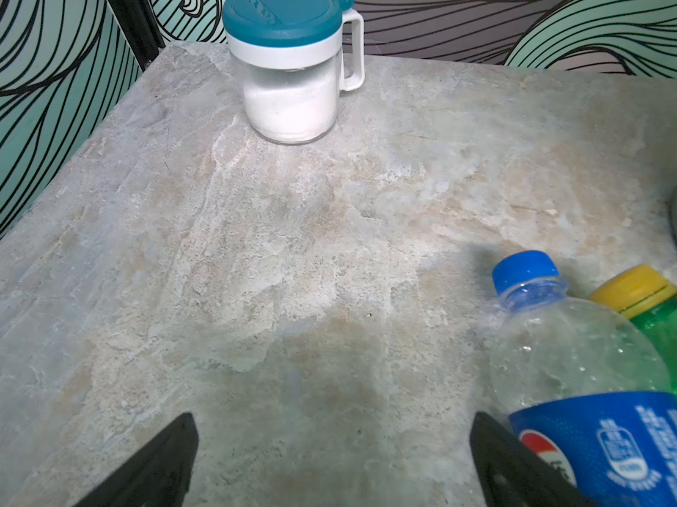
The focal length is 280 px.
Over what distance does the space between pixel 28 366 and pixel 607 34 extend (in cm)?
58.3

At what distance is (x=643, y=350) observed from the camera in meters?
0.115

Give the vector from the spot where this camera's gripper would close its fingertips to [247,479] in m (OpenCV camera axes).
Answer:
(-0.039, 0.043, 0.034)

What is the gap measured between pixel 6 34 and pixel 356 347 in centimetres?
36.3

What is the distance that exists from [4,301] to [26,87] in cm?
19.4

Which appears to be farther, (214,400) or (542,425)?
(214,400)

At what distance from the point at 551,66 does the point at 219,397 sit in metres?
0.478

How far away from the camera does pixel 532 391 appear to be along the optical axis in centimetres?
12.0

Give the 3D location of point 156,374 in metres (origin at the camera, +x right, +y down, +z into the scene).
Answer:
(-0.098, 0.061, 0.150)

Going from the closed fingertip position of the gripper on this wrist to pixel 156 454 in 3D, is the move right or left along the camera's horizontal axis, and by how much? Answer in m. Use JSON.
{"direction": "left", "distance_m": 0.044}

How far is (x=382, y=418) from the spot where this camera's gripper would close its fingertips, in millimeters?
60

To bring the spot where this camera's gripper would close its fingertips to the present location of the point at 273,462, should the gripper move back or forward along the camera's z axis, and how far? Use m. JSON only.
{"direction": "forward", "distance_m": 0.038}

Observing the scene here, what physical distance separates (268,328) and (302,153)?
0.481 feet

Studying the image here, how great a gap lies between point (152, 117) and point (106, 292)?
0.173 metres

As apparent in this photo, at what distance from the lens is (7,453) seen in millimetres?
129

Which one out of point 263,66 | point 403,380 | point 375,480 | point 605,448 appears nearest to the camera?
point 605,448

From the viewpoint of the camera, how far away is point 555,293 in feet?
0.468

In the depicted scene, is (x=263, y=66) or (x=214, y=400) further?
(x=263, y=66)

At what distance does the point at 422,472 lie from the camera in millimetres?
131

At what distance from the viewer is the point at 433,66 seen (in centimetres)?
33.2

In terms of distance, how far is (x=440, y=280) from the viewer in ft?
0.607

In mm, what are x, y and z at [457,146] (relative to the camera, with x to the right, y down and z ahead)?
(105, -88, 257)

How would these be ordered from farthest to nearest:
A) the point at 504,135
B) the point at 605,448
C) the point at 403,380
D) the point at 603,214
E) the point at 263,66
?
the point at 504,135, the point at 603,214, the point at 263,66, the point at 403,380, the point at 605,448

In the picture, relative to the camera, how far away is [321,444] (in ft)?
0.444

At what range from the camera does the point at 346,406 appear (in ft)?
0.474

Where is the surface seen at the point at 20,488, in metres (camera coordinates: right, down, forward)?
(-0.143, 0.099, 0.122)
